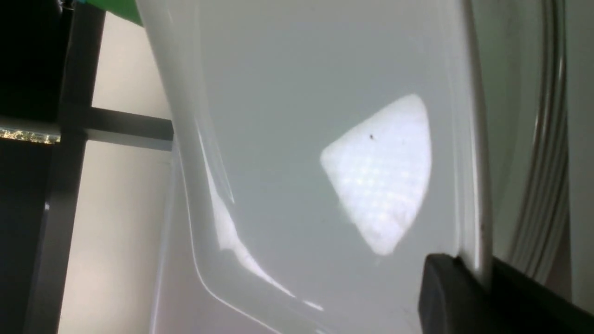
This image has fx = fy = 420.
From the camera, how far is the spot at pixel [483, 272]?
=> 0.10 m
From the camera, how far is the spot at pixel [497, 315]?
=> 0.09 m
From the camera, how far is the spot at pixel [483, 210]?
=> 0.09 m
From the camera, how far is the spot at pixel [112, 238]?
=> 1.39 m
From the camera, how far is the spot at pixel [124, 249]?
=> 1.40 m
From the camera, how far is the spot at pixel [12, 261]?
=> 1.32 m
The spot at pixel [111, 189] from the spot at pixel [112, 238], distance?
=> 0.16 m
